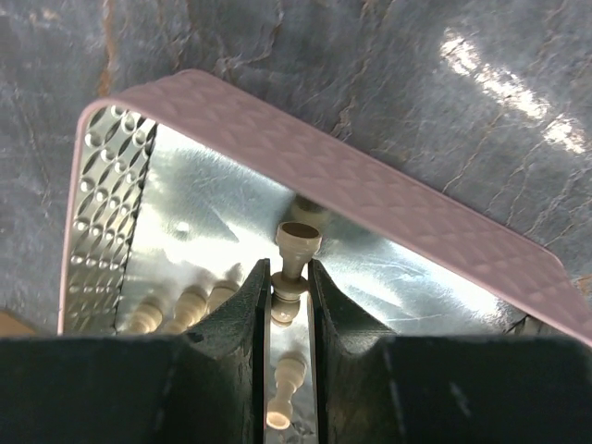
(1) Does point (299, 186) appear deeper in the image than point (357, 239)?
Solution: No.
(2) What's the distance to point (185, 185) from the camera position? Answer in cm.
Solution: 15.4 cm.
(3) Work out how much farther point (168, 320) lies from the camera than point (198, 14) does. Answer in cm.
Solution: 7.8 cm.
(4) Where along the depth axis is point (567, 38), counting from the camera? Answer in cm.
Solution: 10.4 cm.
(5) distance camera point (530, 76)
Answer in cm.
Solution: 11.1 cm.
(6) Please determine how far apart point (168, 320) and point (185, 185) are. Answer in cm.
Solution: 8.8 cm.
